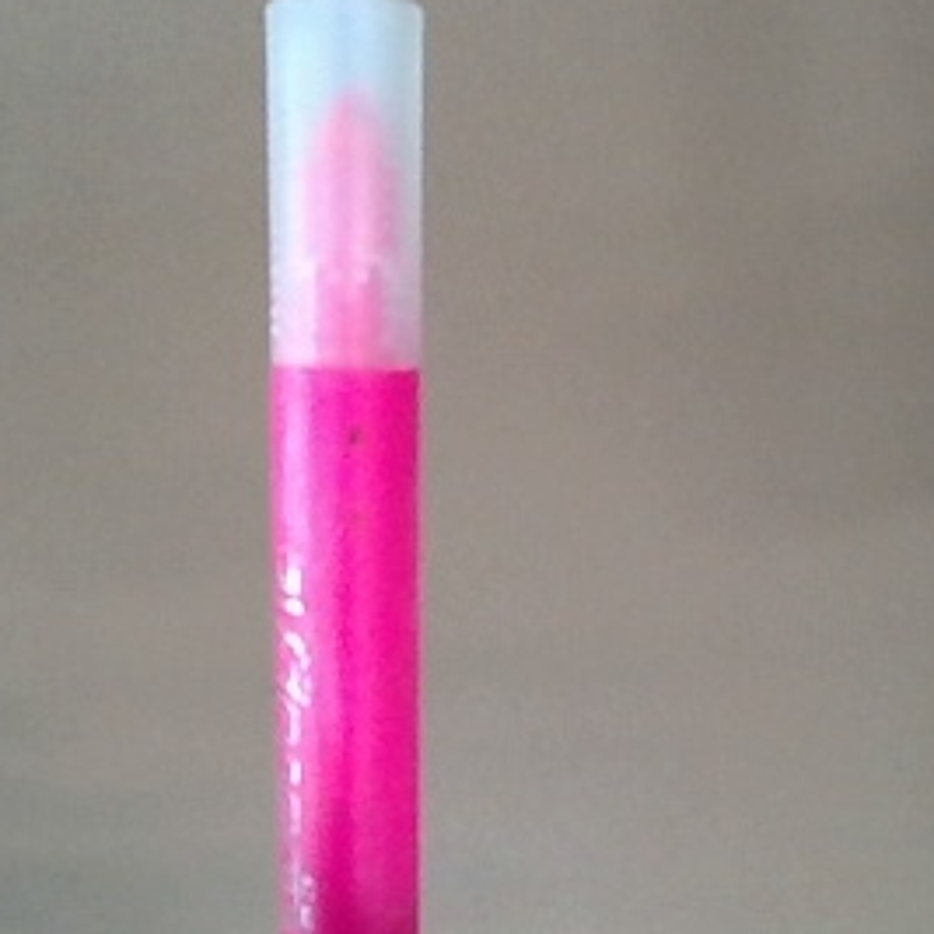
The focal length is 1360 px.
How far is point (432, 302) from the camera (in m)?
0.31
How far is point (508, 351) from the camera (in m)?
0.32
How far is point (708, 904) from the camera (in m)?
0.42
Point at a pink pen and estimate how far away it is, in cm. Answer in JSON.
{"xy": [344, 43], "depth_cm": 12.8}
